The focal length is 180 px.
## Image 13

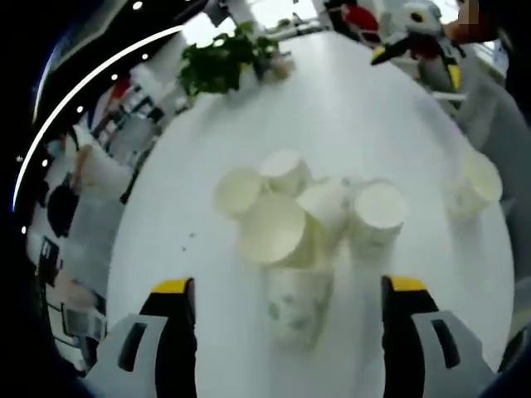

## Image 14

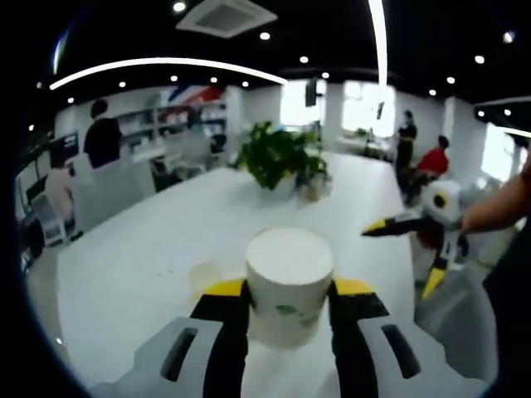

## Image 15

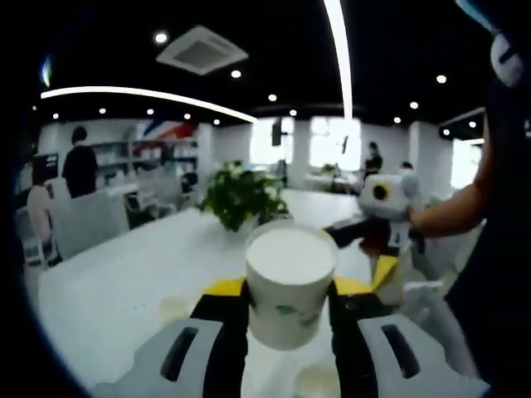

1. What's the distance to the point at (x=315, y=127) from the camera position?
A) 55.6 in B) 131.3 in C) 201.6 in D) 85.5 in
C) 201.6 in
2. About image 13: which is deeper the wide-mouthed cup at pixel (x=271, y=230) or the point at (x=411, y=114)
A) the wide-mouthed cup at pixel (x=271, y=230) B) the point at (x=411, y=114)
B) the point at (x=411, y=114)
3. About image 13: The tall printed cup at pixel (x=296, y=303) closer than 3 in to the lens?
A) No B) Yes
A) No
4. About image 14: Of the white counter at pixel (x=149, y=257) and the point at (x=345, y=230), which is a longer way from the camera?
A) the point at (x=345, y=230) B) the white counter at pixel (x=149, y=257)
A) the point at (x=345, y=230)
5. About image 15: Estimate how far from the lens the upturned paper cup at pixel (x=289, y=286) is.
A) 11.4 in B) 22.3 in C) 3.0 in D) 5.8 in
C) 3.0 in
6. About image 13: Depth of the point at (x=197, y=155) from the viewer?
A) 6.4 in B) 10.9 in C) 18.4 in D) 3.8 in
C) 18.4 in
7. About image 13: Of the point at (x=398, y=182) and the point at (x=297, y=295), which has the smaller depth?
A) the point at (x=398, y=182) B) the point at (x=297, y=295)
B) the point at (x=297, y=295)
